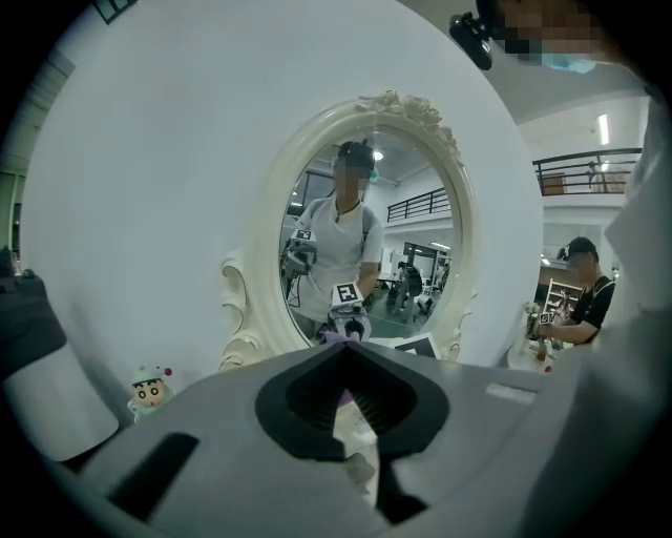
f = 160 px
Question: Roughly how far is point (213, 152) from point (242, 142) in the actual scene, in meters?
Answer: Roughly 0.051 meters.

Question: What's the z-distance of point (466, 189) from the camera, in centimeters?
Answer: Its depth is about 32.1 centimeters.

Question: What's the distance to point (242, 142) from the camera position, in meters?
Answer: It's roughly 0.199 meters from the lens.

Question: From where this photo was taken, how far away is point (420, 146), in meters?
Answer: About 0.315 meters.

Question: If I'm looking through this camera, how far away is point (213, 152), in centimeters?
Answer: About 18.9 centimeters from the camera.

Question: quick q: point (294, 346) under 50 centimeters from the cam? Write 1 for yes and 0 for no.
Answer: 1

